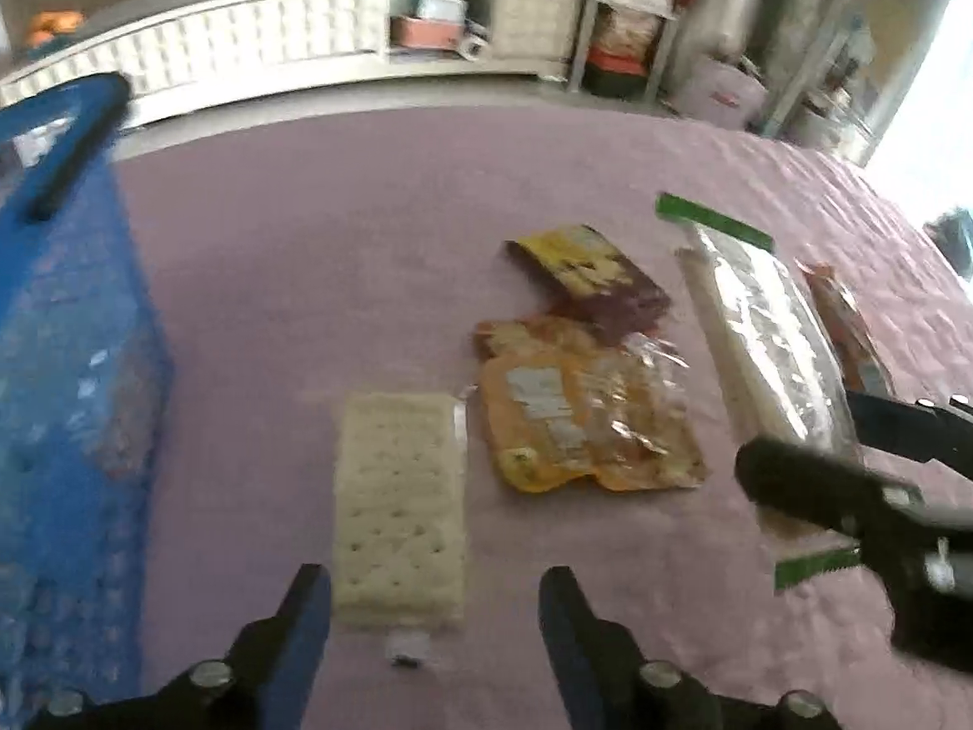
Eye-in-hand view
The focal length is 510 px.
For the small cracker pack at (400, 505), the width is 4.1cm.
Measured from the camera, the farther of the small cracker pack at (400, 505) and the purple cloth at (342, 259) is the purple cloth.
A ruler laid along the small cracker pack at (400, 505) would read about 9.1cm.
